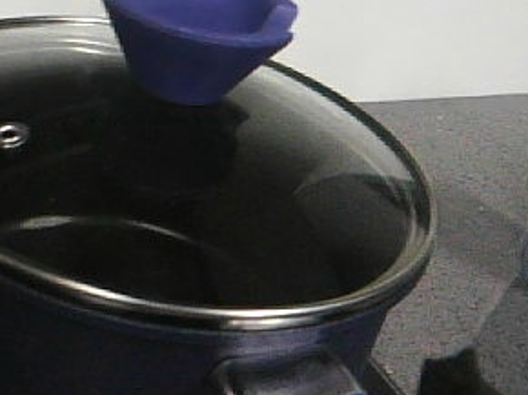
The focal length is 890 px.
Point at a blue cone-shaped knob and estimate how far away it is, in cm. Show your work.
Location: (192, 48)
Endpoints: (108, 13), (274, 54)
Size in pixels = sqrt((274 - 108)**2 + (54 - 13)**2) = 171 px
Real size ~ 4.5 cm
Distance from the camera = focal length * real size / size in pixels = 890 * 4.5 / 171 = 23.4 cm
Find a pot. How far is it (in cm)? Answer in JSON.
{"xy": [159, 354], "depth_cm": 20.8}
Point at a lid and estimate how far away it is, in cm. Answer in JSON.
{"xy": [30, 151], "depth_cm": 23.9}
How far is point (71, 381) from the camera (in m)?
0.22
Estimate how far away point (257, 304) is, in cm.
20.7
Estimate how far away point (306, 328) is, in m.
0.21
